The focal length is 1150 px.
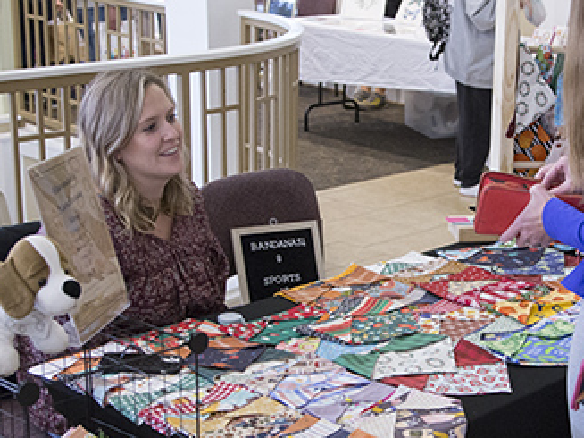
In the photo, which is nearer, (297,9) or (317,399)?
(317,399)

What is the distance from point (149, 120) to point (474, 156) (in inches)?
169

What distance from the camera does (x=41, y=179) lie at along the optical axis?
1.76 meters

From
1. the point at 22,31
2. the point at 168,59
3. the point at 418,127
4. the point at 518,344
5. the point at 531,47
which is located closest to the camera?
the point at 518,344

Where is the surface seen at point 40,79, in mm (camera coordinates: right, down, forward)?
(-790, -437, 3797)

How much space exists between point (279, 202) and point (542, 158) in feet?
8.31

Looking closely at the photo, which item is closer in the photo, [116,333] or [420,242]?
[116,333]

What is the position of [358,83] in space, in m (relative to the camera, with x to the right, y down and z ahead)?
(0.46, -0.93, 7.97)

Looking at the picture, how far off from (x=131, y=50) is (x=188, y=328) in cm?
429

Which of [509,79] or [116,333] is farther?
[509,79]

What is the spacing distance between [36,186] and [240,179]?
1.48 meters

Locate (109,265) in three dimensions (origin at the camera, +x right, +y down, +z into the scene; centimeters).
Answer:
(-30, 8, 196)

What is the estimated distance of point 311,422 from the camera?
77.7 inches

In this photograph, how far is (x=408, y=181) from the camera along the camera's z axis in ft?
23.7

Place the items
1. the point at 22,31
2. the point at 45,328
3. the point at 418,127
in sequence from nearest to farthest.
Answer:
the point at 45,328 < the point at 22,31 < the point at 418,127

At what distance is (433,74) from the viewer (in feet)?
24.7

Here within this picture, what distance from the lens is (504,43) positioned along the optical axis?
210 inches

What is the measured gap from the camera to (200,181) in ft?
15.4

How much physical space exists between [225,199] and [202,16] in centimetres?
244

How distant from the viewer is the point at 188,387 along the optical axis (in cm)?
212

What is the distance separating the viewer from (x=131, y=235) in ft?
8.64

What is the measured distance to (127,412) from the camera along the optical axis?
6.70 feet

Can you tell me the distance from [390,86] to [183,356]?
573cm
